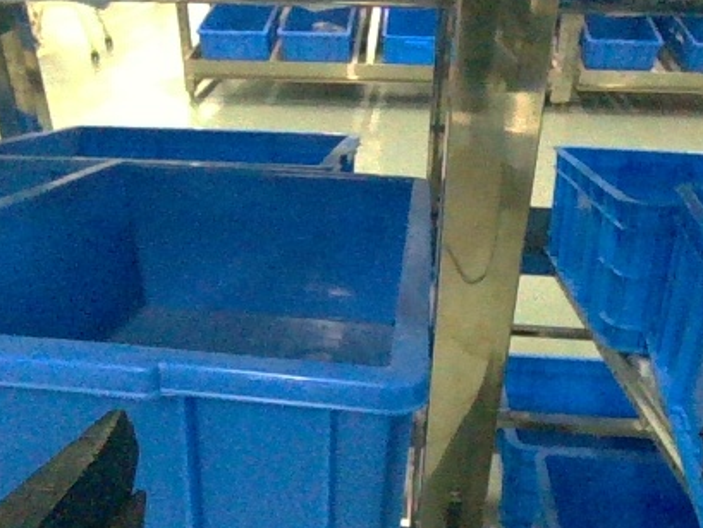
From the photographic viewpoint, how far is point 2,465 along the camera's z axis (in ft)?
1.122

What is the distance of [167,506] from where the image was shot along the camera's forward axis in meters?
0.337

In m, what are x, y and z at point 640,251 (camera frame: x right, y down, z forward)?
(0.297, -0.012, 0.706)

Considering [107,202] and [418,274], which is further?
[107,202]

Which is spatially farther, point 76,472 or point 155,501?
point 155,501

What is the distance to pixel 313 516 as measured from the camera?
0.331m

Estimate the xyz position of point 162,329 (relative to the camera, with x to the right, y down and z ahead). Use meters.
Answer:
(-0.208, 0.072, 0.772)

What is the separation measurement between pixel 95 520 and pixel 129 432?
0.013 m

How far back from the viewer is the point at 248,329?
2.526ft

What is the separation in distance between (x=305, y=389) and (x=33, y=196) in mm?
419

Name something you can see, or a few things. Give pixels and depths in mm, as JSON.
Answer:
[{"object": "steel shelf post", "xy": [490, 195], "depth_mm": 305}]

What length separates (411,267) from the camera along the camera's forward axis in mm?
446

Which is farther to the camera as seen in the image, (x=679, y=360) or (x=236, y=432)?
(x=679, y=360)

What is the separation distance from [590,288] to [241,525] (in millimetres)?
604

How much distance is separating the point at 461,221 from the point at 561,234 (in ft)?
2.425

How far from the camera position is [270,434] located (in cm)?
31.5

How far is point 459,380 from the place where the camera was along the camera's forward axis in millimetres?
356

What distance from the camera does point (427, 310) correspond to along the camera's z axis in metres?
0.373
